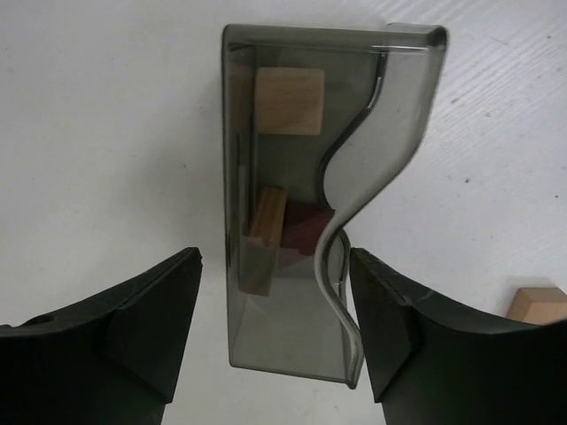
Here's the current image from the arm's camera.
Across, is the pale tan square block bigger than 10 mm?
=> Yes.
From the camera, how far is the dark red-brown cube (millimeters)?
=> 200
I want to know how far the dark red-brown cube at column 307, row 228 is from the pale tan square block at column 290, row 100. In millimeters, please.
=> 76
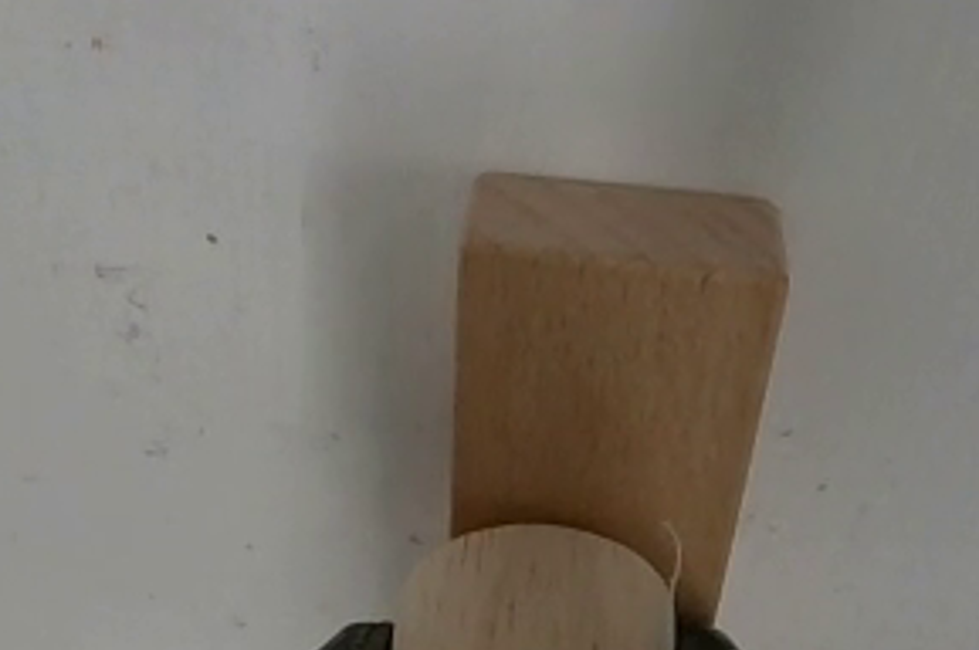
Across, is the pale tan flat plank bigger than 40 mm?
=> No.
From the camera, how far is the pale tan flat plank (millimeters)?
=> 123
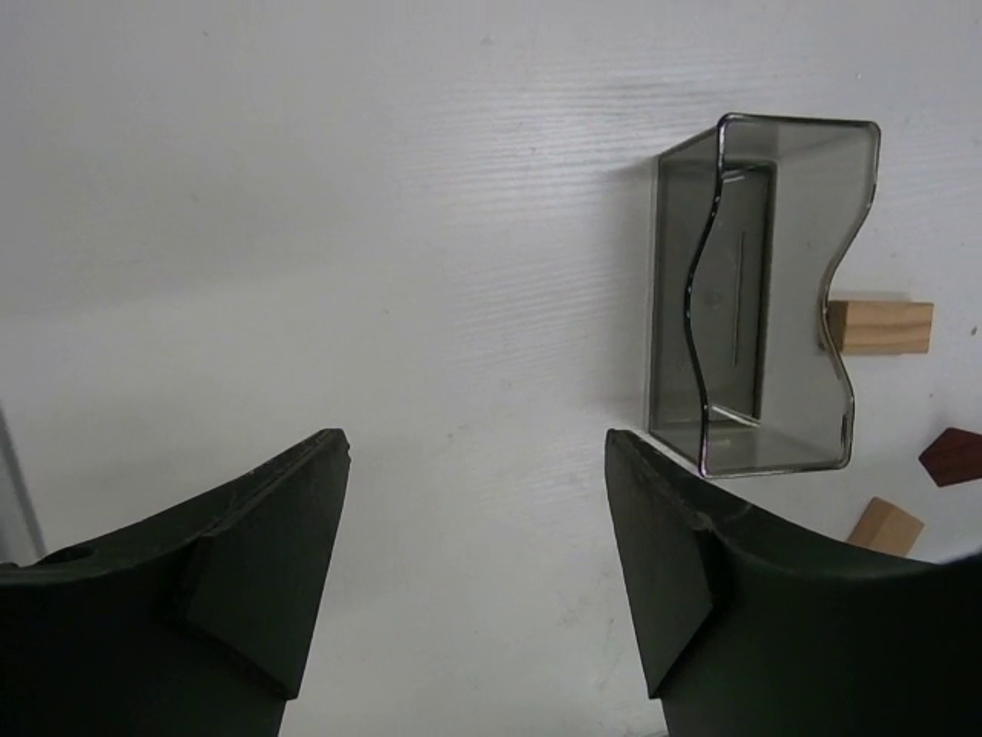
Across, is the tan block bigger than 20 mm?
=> Yes.
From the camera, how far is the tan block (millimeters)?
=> 337
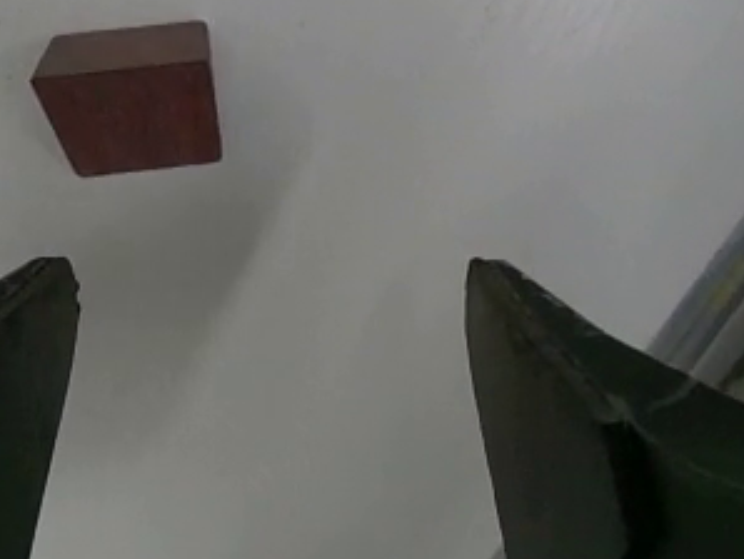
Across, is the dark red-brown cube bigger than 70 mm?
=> No.
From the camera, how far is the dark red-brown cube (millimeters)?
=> 173
